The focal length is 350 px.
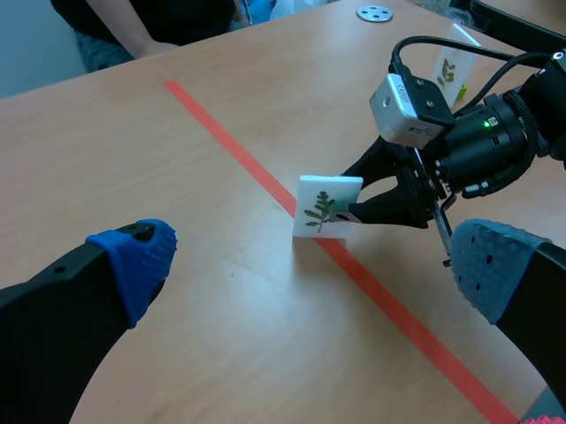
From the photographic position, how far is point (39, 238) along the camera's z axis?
0.348 meters

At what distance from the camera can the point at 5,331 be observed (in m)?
0.059

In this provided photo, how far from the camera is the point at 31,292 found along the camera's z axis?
0.064m

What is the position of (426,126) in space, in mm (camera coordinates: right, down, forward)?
(91, -60, 224)

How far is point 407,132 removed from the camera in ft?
0.752

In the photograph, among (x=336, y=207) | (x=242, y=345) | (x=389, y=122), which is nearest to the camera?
(x=389, y=122)

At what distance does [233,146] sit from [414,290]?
26.9 cm

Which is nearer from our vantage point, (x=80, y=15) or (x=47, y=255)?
(x=47, y=255)

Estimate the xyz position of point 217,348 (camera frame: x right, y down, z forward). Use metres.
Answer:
(-0.058, 0.109, 0.290)

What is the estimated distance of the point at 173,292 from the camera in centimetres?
31.9

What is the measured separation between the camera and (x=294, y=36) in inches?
24.16

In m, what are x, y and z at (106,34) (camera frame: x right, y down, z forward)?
(-0.372, -0.386, 0.714)

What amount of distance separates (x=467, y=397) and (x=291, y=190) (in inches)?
10.05

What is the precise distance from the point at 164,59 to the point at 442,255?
1.657 ft

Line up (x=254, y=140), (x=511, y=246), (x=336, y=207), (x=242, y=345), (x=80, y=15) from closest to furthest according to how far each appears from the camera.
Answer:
(x=511, y=246) → (x=242, y=345) → (x=336, y=207) → (x=254, y=140) → (x=80, y=15)

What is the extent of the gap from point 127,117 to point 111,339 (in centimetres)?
44.9

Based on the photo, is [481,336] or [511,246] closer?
[511,246]

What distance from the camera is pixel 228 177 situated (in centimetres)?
40.7

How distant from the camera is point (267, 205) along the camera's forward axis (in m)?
0.384

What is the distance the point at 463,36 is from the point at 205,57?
383mm

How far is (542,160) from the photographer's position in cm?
44.2

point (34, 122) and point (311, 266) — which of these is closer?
point (311, 266)

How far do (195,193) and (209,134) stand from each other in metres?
0.100
